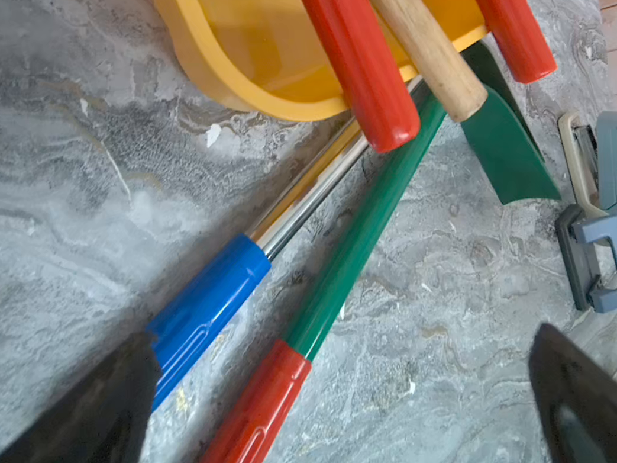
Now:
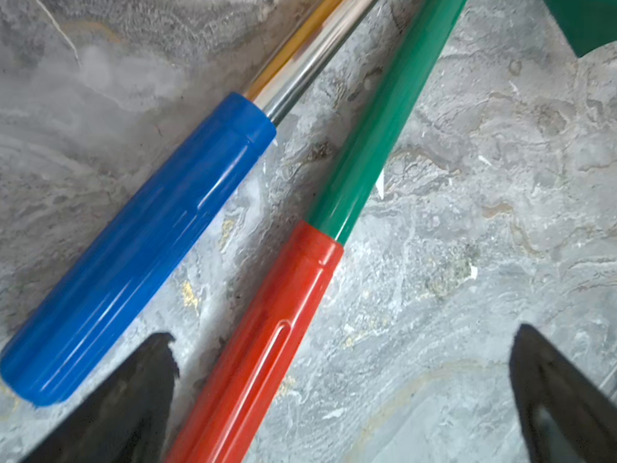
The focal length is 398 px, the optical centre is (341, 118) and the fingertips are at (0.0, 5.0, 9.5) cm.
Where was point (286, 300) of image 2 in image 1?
[263, 408]
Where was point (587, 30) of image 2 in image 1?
[509, 188]
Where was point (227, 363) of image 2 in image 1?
[211, 461]
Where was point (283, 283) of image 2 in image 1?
[261, 393]
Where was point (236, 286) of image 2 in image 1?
[220, 393]
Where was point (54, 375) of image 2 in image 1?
out of view
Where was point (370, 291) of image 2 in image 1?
[325, 402]
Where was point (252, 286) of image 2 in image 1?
[233, 394]
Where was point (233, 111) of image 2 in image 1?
[240, 249]
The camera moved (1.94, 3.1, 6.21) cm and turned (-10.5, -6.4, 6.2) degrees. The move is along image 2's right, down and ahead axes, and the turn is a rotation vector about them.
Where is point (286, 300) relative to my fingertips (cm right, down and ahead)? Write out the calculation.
Same point in image 1: (263, 408)
Lens distortion: small
Corrected for the turn = (263, 408) rotated by (10.5, 6.4, -6.2) degrees = (338, 310)
Parallax in x = 338 - 286 = 52 px
Pixels from centre = 338 - 341 = -3 px
Depth = (focal length * move right - pixels from centre * move ahead) / parallax = (398 * 1.94 - (-3) * 6.21) / 52 = (772.12 - (-18.63)) / 52 = 790.75 / 52 = 15.2 cm
Right of the camera ~ -2.1 cm
Down from the camera ~ 6.5 cm
From the fingertips = (right, down, depth) - fingertips = (-2.1, 6.5, 15.2) - (0.0, 5.0, 9.5) = (-2.1, 1.5, 5.7) cm
If I closed now, would that point be between the fingertips? no
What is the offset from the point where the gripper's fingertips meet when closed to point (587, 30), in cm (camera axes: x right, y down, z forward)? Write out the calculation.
Same point in image 1: (509, 188)
Lens distortion: small, but non-square pixels can throw off triangulation
Depth by eye ~ 27.1 cm
Right of the camera ~ 16.8 cm
Down from the camera ~ -5.6 cm
From the fingertips = (right, down, depth) - fingertips = (16.8, -5.6, 27.1) - (0.0, 5.0, 9.5) = (16.8, -10.6, 17.6) cm
If I closed now, would that point be between the fingertips? no
